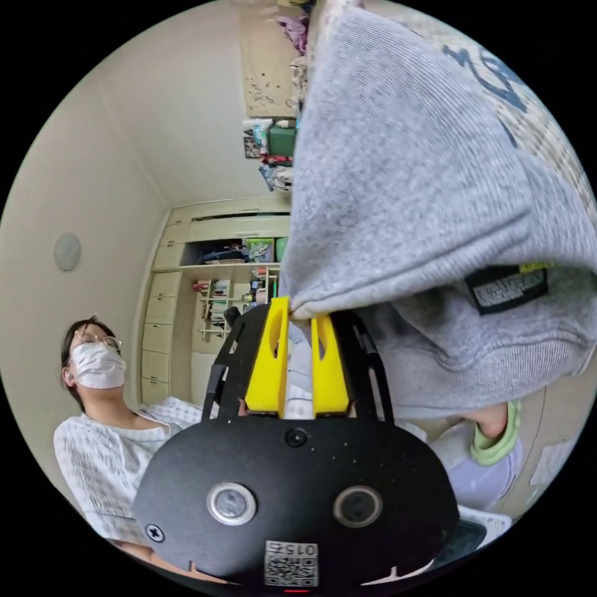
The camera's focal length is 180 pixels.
What is the distance between point x=267, y=198 and point x=171, y=298, measured point to point (feet)? Answer in JSON. -> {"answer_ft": 8.2}
What is the distance between point x=204, y=222 and point x=271, y=435, measured point to point (feet)? Answer in JSON. -> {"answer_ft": 12.0}
What is the distance between point x=272, y=425 and point x=217, y=208, measured point to point (feet)? Answer in JSON. -> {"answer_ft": 12.3}
What's the distance from my viewpoint to point x=171, y=298 (feet)? Answer in JSON. -> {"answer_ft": 8.4}
